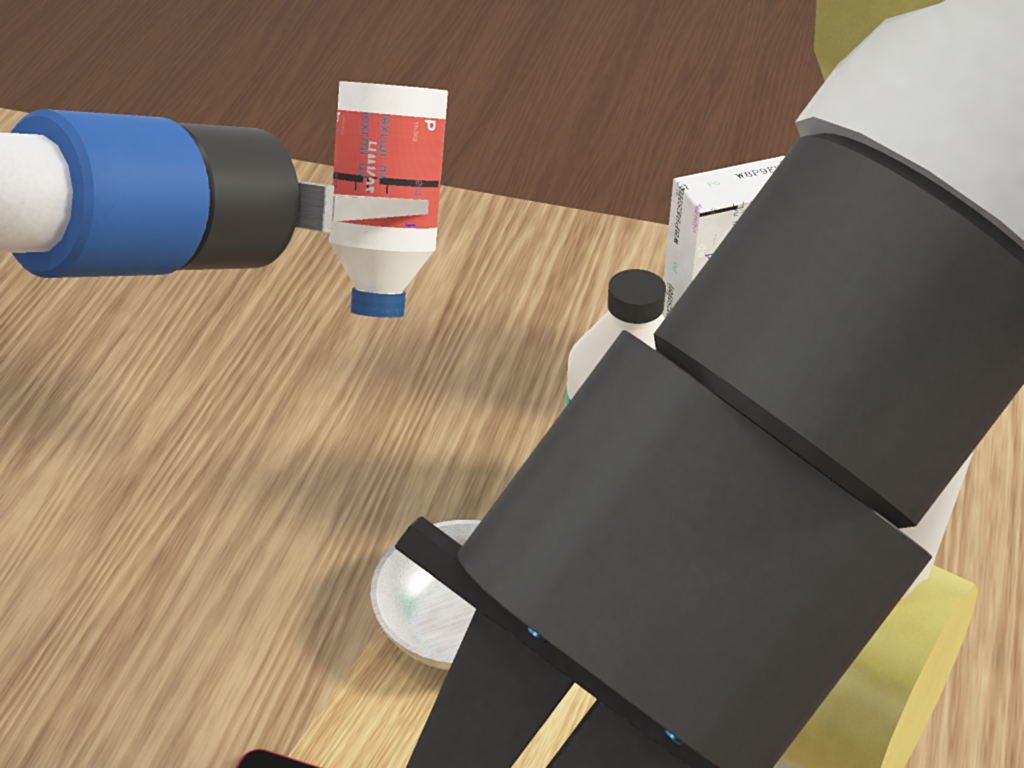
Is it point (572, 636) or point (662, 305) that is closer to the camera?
point (572, 636)

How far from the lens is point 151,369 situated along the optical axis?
103.0 cm

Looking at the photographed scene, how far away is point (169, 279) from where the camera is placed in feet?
3.616

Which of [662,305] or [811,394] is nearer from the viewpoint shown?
[811,394]

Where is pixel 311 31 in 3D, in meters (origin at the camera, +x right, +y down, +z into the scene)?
(-0.411, -0.722, 3.209)

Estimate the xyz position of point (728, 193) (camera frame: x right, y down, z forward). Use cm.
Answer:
(12.3, -10.8, 88.9)

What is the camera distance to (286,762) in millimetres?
794

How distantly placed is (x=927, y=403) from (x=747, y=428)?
3.4 cm

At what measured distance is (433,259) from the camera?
1.124 meters

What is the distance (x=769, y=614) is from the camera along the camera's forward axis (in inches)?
12.03

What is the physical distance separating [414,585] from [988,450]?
37.6cm

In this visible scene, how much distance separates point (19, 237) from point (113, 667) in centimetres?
28.1

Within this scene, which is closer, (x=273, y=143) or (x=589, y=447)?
(x=589, y=447)

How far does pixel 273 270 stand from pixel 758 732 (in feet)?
2.772

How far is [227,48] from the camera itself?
10.345 ft

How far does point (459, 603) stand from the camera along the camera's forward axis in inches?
34.61

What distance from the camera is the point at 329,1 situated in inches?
130.11
